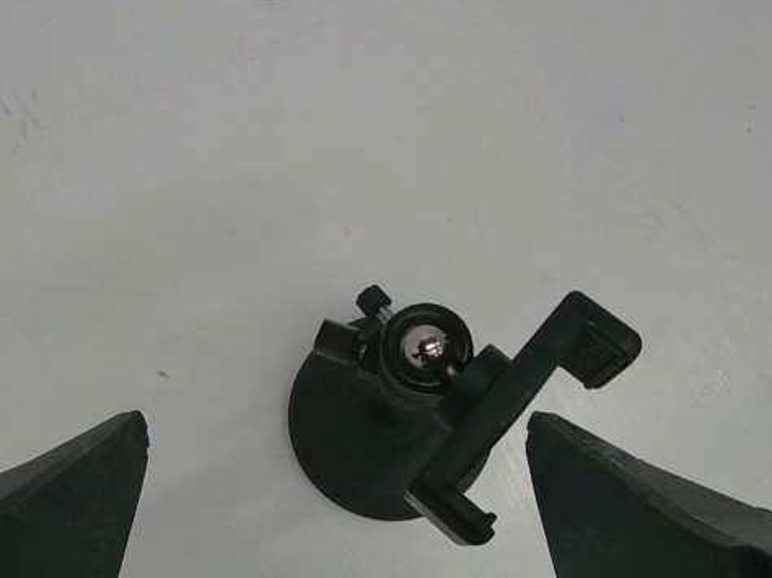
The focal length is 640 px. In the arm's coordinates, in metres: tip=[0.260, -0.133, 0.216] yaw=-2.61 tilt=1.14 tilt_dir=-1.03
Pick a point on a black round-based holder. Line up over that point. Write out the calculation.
Black round-based holder: at (412, 425)
Spot straight below the gripper: (348, 478)
Gap right in the picture: about 0.034 m
Gap up in the picture: about 0.026 m
Picture right, in the arm's axes = (cos(yaw), sin(yaw)) = (cos(-2.61), sin(-2.61)) = (-0.862, -0.507)
Picture up, in the arm's axes = (-sin(yaw), cos(yaw)) = (0.507, -0.862)
Move = gap right * picture right + gap up * picture up = 0.034 * (-0.862, -0.507) + 0.026 * (0.507, -0.862) = (-0.016, -0.040) m
Goal = tip + move = (0.260, -0.133) + (-0.016, -0.040) = (0.244, -0.173) m
Length of the move = sqrt((-0.016)^2 + (-0.040)^2) = 0.043 m
Already lined up (within 0.02 m)? 0.043 >= 0.02, so no
